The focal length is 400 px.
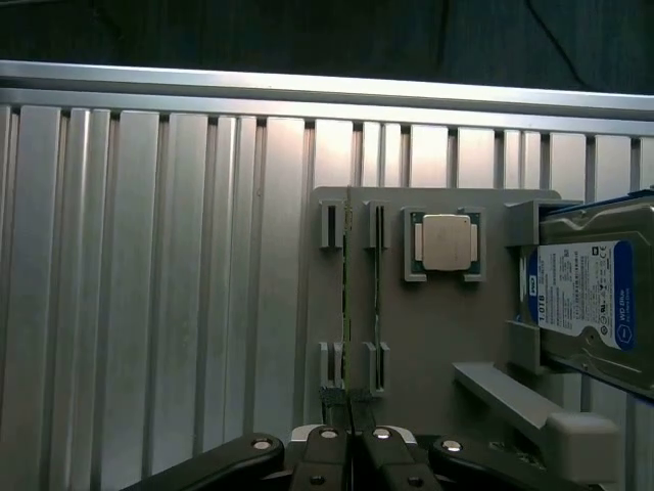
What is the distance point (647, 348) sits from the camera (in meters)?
0.199

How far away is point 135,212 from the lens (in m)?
0.324

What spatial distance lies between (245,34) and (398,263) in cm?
112.9

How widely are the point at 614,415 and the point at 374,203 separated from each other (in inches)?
10.73

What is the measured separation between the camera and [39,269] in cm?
31.9

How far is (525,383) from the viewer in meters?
0.323

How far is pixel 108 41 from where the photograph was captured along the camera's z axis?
1.170 metres

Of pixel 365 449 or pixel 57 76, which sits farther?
pixel 57 76

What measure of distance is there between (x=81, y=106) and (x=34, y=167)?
0.062 m

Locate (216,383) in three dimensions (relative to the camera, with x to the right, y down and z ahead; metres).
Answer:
(-0.088, 0.106, 0.321)

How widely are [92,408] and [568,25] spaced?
62.05 inches

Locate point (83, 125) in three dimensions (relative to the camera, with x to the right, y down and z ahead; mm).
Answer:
(-198, -102, 324)

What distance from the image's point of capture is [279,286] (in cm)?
32.5

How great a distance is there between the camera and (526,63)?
4.066 feet

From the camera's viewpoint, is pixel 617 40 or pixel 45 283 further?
pixel 617 40

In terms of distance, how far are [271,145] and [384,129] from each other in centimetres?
9.5

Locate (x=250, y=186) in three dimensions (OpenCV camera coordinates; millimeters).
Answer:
(-61, -52, 328)

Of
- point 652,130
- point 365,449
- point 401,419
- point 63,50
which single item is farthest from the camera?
point 63,50

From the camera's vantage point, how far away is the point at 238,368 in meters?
0.322

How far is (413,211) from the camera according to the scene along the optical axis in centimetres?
31.3

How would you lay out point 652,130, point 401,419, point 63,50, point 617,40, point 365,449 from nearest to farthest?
point 365,449
point 401,419
point 652,130
point 63,50
point 617,40

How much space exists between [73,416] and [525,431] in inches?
12.86

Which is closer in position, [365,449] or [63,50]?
[365,449]
